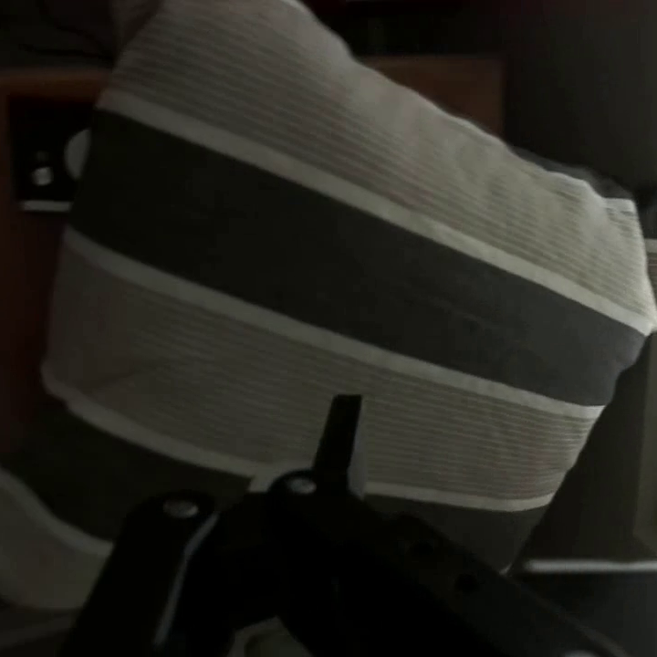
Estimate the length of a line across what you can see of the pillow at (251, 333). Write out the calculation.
True size ~ 34.0 cm
Endpoints: (57, 271), (586, 440)
Apparent size = sqrt((586 - 57)**2 + (440 - 271)**2) = 555 px
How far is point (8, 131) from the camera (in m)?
0.432
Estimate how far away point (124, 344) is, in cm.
34.8
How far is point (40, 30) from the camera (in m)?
0.948
